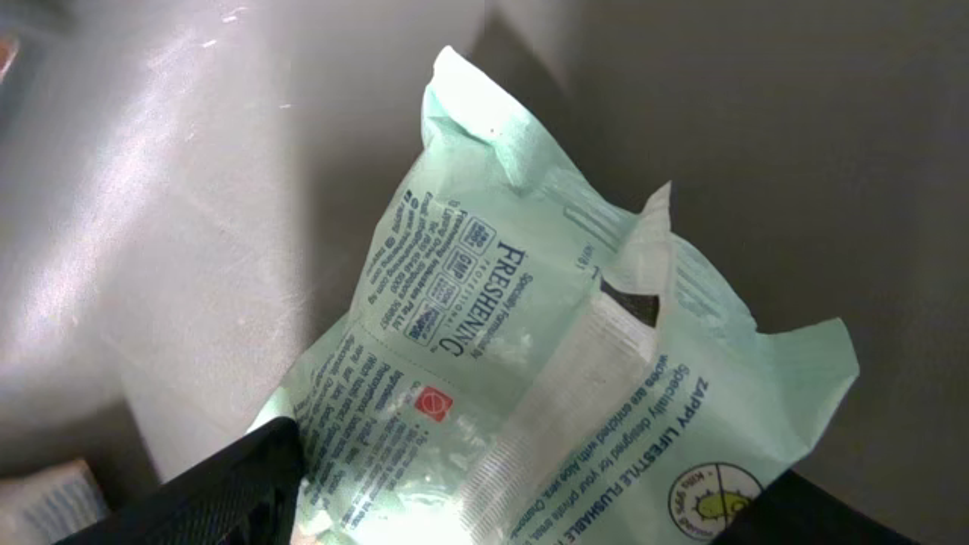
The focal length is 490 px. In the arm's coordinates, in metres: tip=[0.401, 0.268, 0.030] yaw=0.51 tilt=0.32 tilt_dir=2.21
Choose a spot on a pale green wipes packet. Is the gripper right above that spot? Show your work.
Pale green wipes packet: pixel (547, 395)
Where the gripper would land: (483, 447)
Gap right in the picture ≈ 0.010 m
Gap up in the picture ≈ 0.017 m
Picture right, in the arm's axes = (cos(yaw), sin(yaw)) = (cos(0.51), sin(0.51)) = (0.873, 0.488)
Picture up, in the arm's axes = (-sin(yaw), cos(yaw)) = (-0.488, 0.873)
Move = gap right × picture right + gap up × picture up = 0.010 × (0.873, 0.488) + 0.017 × (-0.488, 0.873) = (0.000, 0.020) m
Goal = tip + move = (0.401, 0.268) + (0.000, 0.020) = (0.401, 0.288) m
Length of the move = √(0.000² + 0.020²) = 0.02000 m
Lined up (within 0.02 m)? 0.02000 ≥ 0.02, so no
